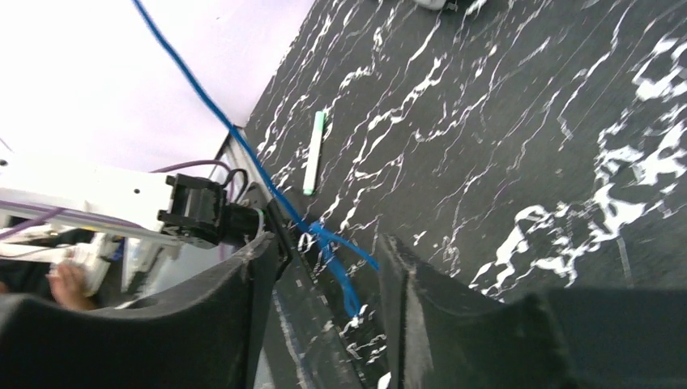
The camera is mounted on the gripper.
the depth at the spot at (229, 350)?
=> 8.6 cm.
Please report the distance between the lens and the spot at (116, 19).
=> 56.0 cm.
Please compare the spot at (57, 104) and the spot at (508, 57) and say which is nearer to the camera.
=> The spot at (508, 57).
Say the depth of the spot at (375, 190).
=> 38.3 cm.
